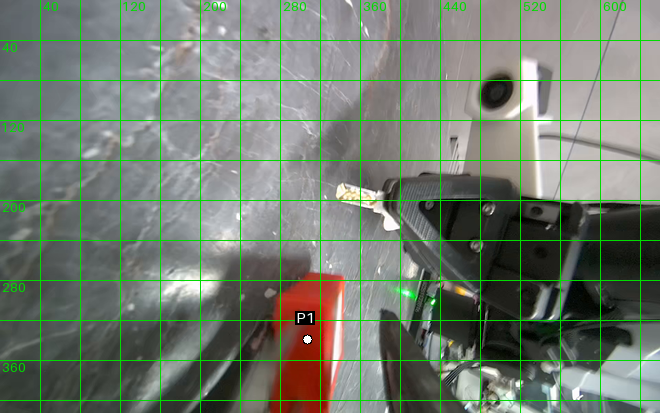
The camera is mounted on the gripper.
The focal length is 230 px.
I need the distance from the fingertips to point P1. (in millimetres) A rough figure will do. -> 11
